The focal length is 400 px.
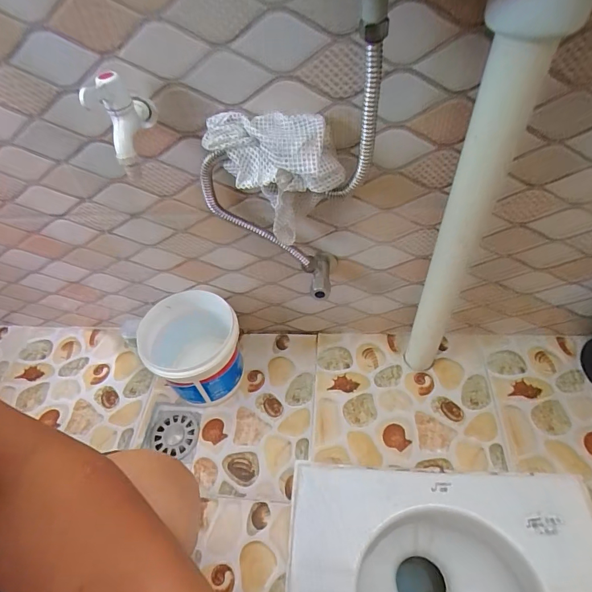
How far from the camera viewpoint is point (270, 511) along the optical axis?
0.584 m

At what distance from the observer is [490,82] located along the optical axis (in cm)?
35.3

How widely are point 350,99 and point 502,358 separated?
523 mm

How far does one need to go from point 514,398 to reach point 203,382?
0.513 metres

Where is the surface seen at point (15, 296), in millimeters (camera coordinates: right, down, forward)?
(-545, 2, 769)

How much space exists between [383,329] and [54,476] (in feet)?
1.938

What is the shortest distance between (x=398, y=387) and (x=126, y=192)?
1.740ft

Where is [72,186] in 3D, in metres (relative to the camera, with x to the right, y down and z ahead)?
(-0.313, -0.152, 0.553)

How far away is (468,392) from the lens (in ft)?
2.188

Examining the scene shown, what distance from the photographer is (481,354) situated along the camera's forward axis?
0.711 meters

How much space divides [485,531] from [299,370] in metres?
0.366

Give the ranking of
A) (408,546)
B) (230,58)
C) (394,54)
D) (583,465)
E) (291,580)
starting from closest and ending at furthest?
1. (394,54)
2. (230,58)
3. (291,580)
4. (583,465)
5. (408,546)

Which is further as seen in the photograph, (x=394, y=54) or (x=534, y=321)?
(x=534, y=321)

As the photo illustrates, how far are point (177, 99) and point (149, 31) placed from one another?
7.0cm

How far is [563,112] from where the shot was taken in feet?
1.390

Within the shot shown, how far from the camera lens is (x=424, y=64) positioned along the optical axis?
1.313 feet

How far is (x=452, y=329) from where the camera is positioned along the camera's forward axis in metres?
0.736

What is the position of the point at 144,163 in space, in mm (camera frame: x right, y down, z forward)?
(-193, -170, 506)

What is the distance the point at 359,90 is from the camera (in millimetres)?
422

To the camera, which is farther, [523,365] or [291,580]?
[523,365]

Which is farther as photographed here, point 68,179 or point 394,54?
point 68,179

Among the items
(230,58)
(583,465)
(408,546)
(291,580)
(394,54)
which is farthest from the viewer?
(408,546)

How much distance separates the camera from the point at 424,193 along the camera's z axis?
513 millimetres
